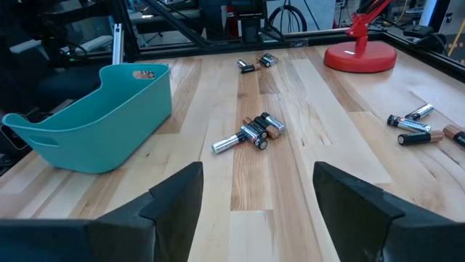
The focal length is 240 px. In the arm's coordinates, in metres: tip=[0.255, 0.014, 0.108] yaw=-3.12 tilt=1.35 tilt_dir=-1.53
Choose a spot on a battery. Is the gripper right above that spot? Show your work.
Battery: pixel (409, 124)
Spot straight below the gripper: below the picture
Offset right in the picture ≈ 0.213 m
Offset up in the picture ≈ 0.188 m
Picture right, in the arm's axes = (cos(yaw), sin(yaw)) = (cos(-3.12), sin(-3.12)) = (-1.000, -0.022)
Picture up, in the arm's axes = (-sin(yaw), cos(yaw)) = (0.022, -1.000)
Move = offset right × picture right + offset up × picture up = 0.213 × (-1.000, -0.022) + 0.188 × (0.022, -1.000) = (-0.209, -0.193) m
Goal = tip + move = (0.255, 0.014) + (-0.209, -0.193) = (0.046, -0.179) m
Distance to move = √((-0.209)² + (-0.193)²) = 0.284 m
Lined up (within 0.02 m)? 0.284 ≥ 0.02, so no
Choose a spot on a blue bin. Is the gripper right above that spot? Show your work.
Blue bin: pixel (88, 137)
Spot straight below the gripper: below the picture
Offset right in the picture ≈ -0.182 m
Offset up in the picture ≈ 0.134 m
Picture right, in the arm's axes = (cos(yaw), sin(yaw)) = (cos(-3.12), sin(-3.12)) = (-1.000, -0.022)
Picture up, in the arm's axes = (-sin(yaw), cos(yaw)) = (0.022, -1.000)
Move = offset right × picture right + offset up × picture up = -0.182 × (-1.000, -0.022) + 0.134 × (0.022, -1.000) = (0.185, -0.130) m
Goal = tip + move = (0.255, 0.014) + (0.185, -0.130) = (0.440, -0.116) m
Distance to move = √(0.185² + (-0.130)²) = 0.226 m
Lined up (within 0.02 m)? 0.226 ≥ 0.02, so no
